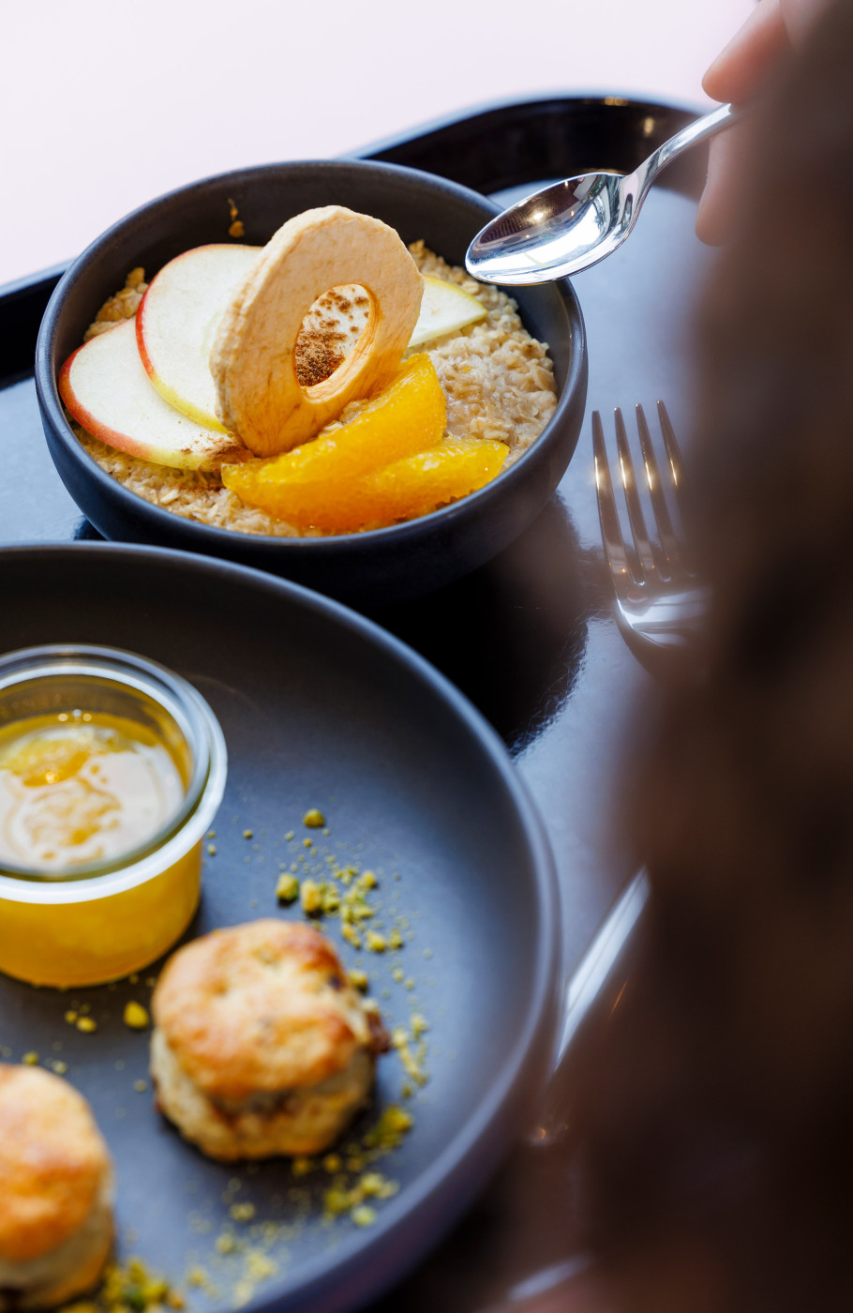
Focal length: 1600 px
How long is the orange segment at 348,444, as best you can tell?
Roughly 6.0 cm at its longest.
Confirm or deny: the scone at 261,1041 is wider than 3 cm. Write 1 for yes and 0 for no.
1
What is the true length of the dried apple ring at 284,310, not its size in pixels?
That's around 6.7 cm.
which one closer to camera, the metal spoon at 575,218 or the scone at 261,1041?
The scone is nearer.
